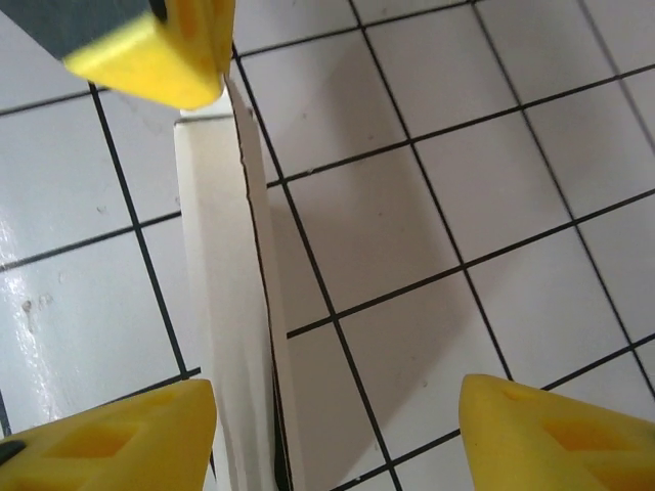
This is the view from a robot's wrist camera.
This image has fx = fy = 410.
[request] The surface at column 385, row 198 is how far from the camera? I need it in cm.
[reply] about 28.9 cm
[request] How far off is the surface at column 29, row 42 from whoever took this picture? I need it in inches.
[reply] about 10.7 in
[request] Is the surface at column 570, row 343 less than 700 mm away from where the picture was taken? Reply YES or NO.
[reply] YES
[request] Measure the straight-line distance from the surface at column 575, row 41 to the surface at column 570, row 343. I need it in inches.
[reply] about 9.9 in
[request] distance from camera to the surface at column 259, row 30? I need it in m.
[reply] about 0.299 m
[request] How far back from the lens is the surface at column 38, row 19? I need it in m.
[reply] about 0.100 m
